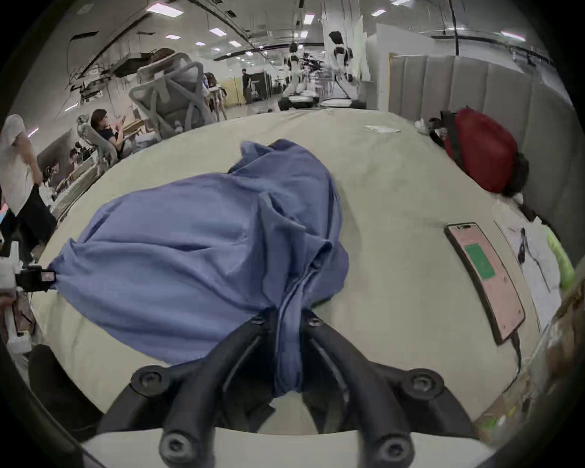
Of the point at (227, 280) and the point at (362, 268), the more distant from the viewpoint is the point at (362, 268).
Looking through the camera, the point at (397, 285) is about 5.6 inches away.
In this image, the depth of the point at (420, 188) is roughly 9.5 inches.
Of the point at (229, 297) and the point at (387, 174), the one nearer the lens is the point at (229, 297).
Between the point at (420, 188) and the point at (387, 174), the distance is 2.5 inches.
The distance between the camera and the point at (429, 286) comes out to 5.3 inches.
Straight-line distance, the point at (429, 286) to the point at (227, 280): 7.3 inches.
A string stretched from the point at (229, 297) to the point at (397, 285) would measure 5.8 inches.
